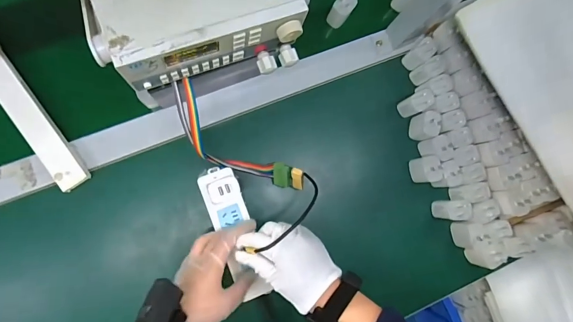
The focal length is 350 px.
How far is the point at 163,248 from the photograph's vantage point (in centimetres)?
54.4

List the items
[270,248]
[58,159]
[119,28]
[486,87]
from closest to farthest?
[119,28], [270,248], [58,159], [486,87]

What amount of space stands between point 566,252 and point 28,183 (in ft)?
3.02

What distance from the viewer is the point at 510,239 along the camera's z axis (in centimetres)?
54.8

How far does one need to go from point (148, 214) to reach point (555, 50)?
2.284 feet

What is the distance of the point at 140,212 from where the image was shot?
54.8 cm

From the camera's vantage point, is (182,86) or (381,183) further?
(381,183)

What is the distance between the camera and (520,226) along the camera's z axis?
57.8 cm

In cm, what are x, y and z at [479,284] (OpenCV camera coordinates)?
(38.7, 24.8, 72.3)

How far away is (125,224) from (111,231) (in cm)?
2.4

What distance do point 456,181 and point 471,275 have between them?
0.521 ft

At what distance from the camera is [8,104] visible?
1.601 ft

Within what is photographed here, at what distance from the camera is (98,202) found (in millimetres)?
543

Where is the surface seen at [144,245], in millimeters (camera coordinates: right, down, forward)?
(-220, 130, 546)

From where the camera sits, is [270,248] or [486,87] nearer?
[270,248]

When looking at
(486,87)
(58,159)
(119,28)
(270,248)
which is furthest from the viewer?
(486,87)

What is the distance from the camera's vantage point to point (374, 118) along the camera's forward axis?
1.987 ft

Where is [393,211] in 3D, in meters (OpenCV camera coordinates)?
(0.174, 0.082, 0.580)

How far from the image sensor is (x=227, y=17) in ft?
1.22

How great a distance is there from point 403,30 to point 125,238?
21.59 inches

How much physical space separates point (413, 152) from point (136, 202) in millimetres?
459

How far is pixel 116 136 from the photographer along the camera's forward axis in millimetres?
540
